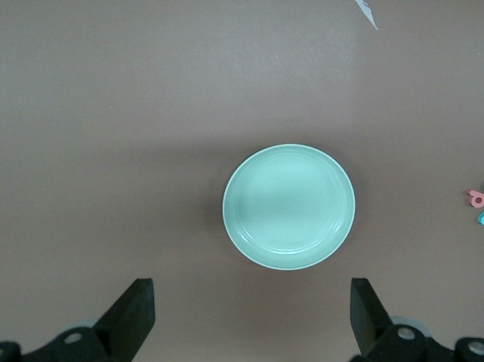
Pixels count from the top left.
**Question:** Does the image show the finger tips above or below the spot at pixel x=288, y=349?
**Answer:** Above.

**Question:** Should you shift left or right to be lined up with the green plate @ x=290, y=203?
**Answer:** Right.

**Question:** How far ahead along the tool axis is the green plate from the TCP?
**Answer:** 352 mm.

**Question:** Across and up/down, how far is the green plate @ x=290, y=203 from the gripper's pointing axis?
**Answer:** Right by 34 mm, down by 37 mm.

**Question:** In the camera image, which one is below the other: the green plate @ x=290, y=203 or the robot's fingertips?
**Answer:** The robot's fingertips.

